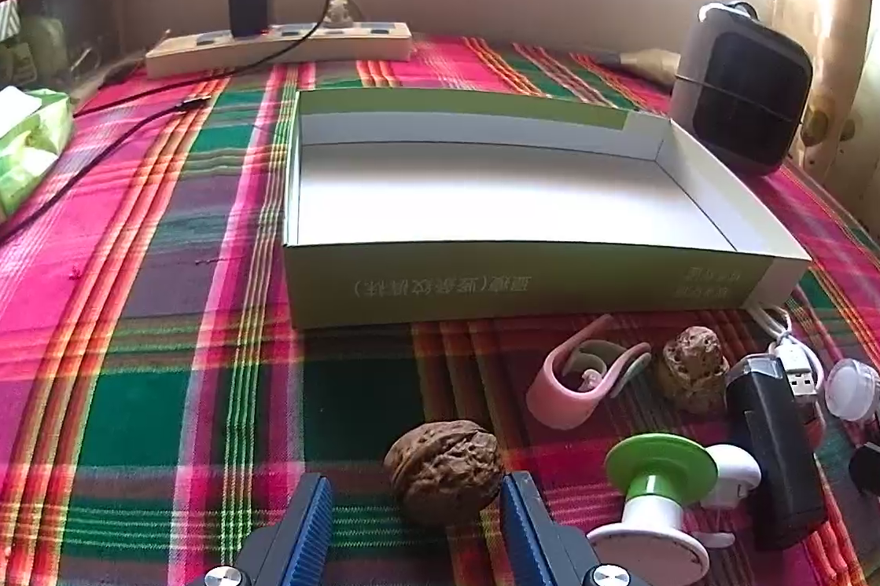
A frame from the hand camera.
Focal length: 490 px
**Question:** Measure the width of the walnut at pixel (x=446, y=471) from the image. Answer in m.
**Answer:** around 0.028 m

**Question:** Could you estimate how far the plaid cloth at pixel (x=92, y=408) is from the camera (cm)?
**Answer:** around 13.7 cm

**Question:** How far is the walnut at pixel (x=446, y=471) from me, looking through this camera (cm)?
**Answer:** around 11.4 cm

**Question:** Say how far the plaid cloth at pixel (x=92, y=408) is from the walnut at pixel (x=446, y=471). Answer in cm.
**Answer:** around 11.9 cm

